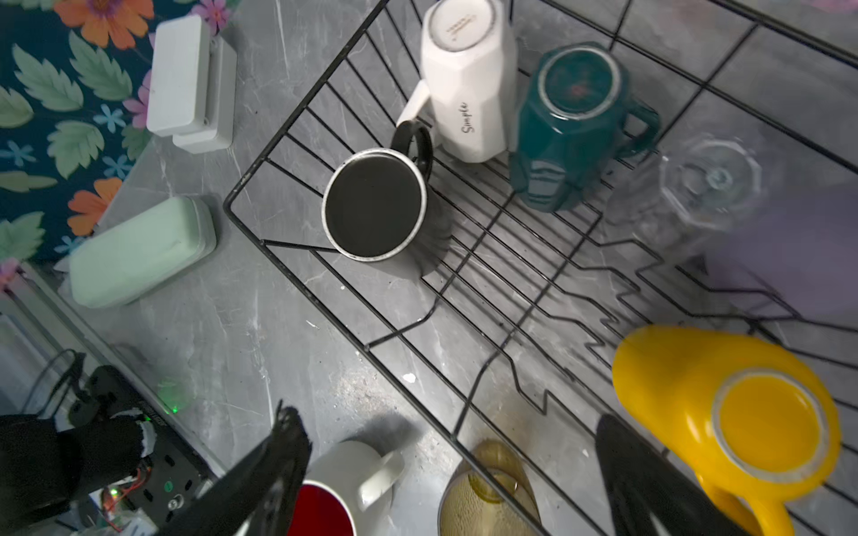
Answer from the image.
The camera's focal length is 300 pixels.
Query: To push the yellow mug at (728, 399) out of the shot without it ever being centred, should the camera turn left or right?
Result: left
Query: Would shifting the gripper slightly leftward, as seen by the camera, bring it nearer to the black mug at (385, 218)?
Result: yes
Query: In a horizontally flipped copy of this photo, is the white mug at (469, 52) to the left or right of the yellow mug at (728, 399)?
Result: right
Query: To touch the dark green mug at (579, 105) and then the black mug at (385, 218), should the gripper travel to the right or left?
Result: left
